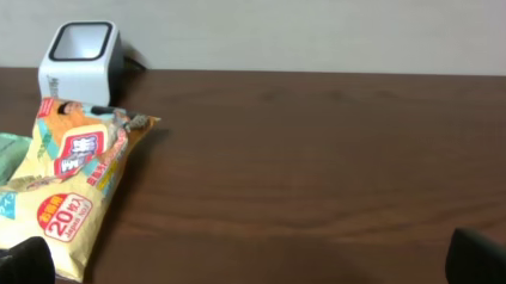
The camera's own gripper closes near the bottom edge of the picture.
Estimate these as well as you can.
Should you shift left or right to be lined up with the printed yellow snack packet?
Answer: Confirmed: left.
What is the forward (approach-axis) distance from the jaw tips to the printed yellow snack packet? In centimetres, please.
Answer: About 16.6 cm.
